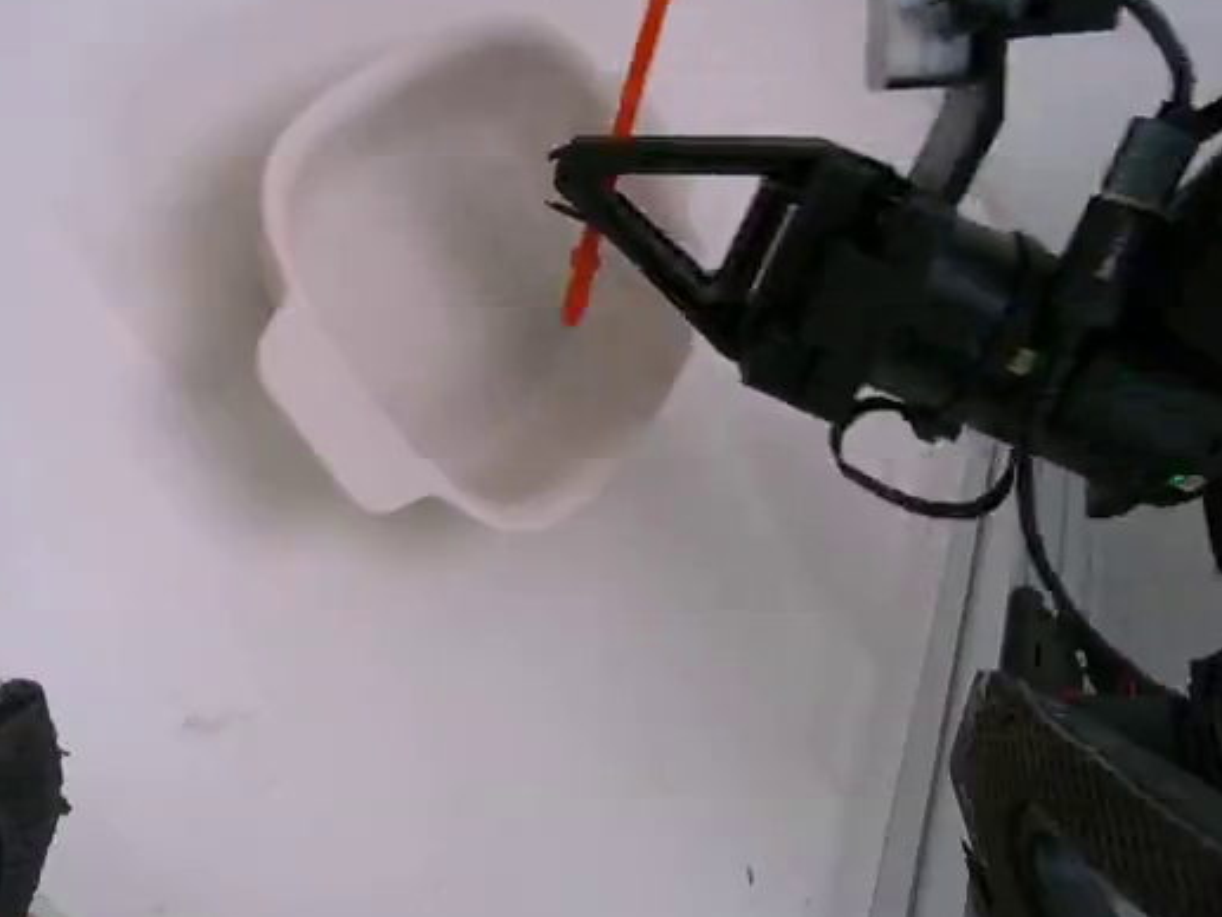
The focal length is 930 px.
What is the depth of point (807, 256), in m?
0.259
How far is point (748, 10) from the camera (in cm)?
60.3
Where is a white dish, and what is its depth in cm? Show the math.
Location: (419, 358)
Endpoints: (378, 63), (531, 525)
Apparent size = sqrt((531 - 378)**2 + (525 - 63)**2) = 487 px
Actual size ~ 15.3 cm
Distance from the camera = focal length * actual size / apparent size = 930 * 15.3 / 487 = 29.2 cm
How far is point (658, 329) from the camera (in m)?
0.366
